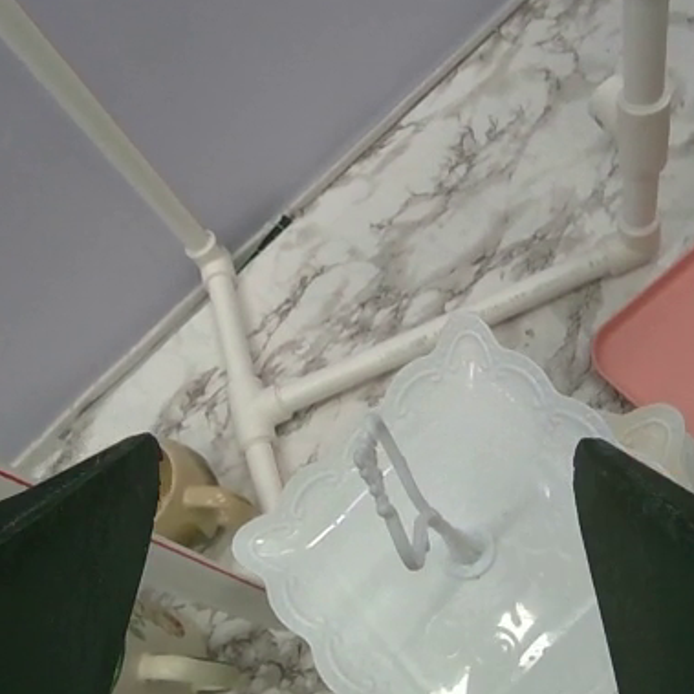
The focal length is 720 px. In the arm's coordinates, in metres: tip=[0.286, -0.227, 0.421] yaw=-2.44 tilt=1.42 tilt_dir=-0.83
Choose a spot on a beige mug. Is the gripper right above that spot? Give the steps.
Beige mug: pixel (198, 509)
Spot straight below the gripper: (492, 607)
Error right in the image ≈ -0.248 m
Error up in the image ≈ 0.125 m
Image right, in the arm's axes = (cos(yaw), sin(yaw)) = (cos(-2.44), sin(-2.44)) = (-0.764, -0.645)
Image up, in the arm's axes = (-sin(yaw), cos(yaw)) = (0.645, -0.764)
Move = error right × image right + error up × image up = -0.248 × (-0.764, -0.645) + 0.125 × (0.645, -0.764) = (0.270, 0.064) m
New position = tip + move = (0.286, -0.227) + (0.270, 0.064) = (0.556, -0.163) m
Distance to move = √(0.270² + 0.064²) = 0.277 m
Lined up (within 0.02 m)? 0.277 ≥ 0.02, so no
